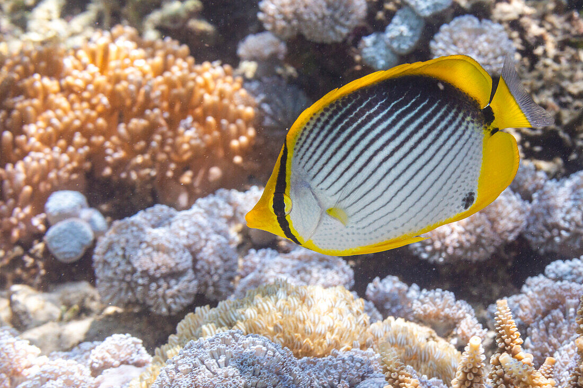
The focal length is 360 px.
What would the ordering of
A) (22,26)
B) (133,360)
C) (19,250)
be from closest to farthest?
(133,360) → (19,250) → (22,26)

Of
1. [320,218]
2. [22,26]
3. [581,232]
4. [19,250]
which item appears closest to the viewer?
[320,218]

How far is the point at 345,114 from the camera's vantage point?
110 cm

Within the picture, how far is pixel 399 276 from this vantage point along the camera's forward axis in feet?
10.4

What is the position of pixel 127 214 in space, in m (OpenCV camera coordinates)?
(-1.73, 0.22, 3.84)

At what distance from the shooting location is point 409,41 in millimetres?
3715

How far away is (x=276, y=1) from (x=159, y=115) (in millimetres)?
1738

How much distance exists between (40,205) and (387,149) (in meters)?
3.87

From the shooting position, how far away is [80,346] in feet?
8.82

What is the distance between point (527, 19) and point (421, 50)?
3.92ft

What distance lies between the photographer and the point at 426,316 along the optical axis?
8.53 feet

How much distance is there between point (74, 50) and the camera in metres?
4.30

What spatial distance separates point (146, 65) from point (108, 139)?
945 millimetres

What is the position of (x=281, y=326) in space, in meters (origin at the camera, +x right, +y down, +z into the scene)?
(-0.05, 0.70, 1.93)

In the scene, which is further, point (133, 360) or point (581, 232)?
point (581, 232)

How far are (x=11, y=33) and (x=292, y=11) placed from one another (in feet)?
17.9

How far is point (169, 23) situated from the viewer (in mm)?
5301

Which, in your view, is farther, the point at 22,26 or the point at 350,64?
the point at 22,26

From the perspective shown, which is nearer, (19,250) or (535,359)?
(535,359)

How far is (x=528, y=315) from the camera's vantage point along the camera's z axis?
243cm

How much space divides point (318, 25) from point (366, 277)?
258 cm

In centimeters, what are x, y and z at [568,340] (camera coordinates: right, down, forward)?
(156, 83, 205)

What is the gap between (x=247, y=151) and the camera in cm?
395
